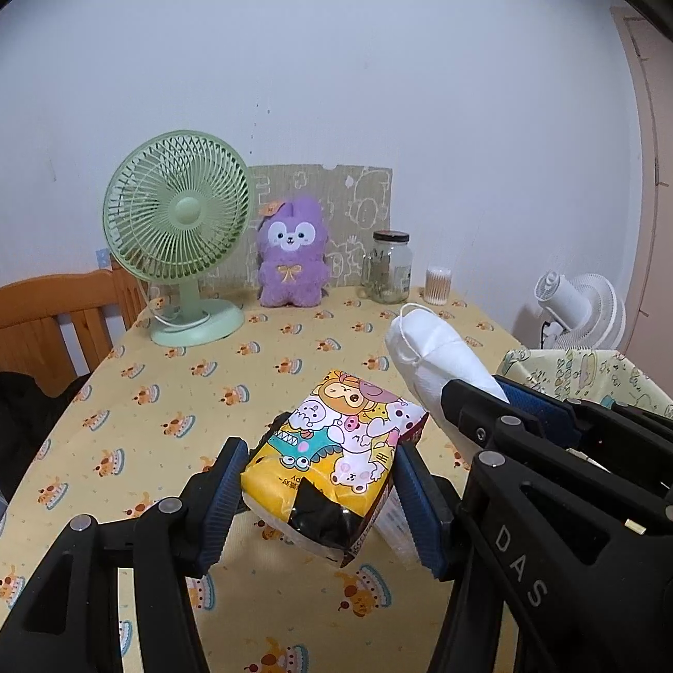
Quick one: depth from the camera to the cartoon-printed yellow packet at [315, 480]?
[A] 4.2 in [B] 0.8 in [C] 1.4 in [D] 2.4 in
A
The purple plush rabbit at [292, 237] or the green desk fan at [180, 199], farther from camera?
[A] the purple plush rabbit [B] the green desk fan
A
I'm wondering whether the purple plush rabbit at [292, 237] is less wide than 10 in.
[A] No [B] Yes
B
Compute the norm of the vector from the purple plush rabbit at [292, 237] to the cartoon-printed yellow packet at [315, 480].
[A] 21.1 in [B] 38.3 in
A
